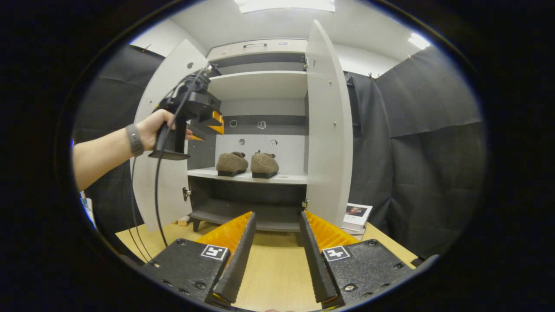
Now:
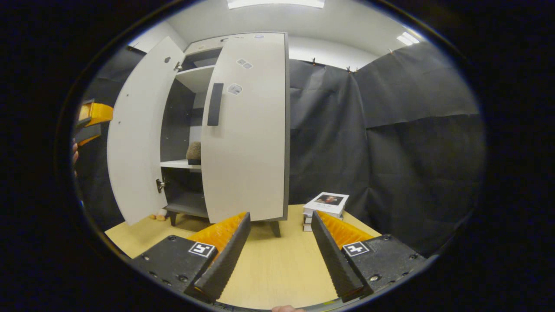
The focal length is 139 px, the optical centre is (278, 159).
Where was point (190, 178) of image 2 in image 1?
[217, 186]
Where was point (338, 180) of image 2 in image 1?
[363, 190]
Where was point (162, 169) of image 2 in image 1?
[189, 177]
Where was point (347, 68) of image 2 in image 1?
[369, 75]
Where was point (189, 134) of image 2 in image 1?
[215, 142]
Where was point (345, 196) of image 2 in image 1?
[369, 208]
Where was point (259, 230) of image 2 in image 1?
[284, 239]
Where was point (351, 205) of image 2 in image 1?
[373, 215]
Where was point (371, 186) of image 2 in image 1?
[393, 196]
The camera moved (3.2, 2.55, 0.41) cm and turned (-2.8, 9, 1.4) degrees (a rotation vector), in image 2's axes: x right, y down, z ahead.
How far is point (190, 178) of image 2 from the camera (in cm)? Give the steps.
In image 1: (217, 186)
Lens distortion: too large to triangulate
Depth by eye ~ 63.2 cm
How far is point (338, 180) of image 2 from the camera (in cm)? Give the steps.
In image 1: (363, 190)
Lens distortion: too large to triangulate
Depth by eye ~ 102.4 cm
